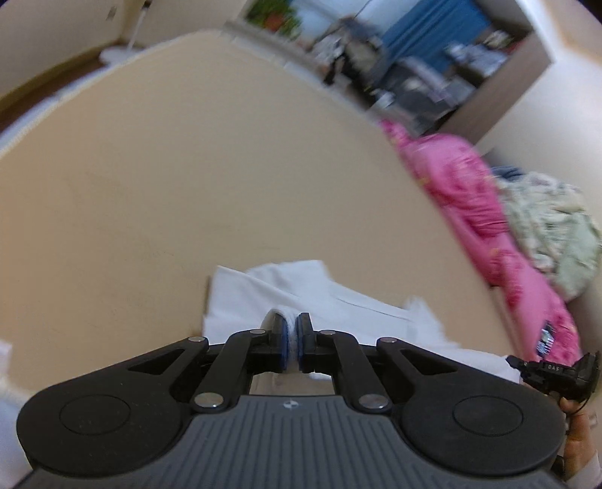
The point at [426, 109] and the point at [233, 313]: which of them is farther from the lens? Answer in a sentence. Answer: Of the point at [426, 109] and the point at [233, 313], the one sitting further away is the point at [426, 109].
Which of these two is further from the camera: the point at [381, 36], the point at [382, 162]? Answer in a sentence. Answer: Of the point at [381, 36] and the point at [382, 162], the one sitting further away is the point at [381, 36].
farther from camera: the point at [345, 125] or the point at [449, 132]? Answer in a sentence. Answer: Of the two, the point at [345, 125] and the point at [449, 132], the farther is the point at [449, 132].
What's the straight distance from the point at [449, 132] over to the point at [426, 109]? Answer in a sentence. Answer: The 3D distance between the point at [449, 132] and the point at [426, 109] comes to 28.8 centimeters.
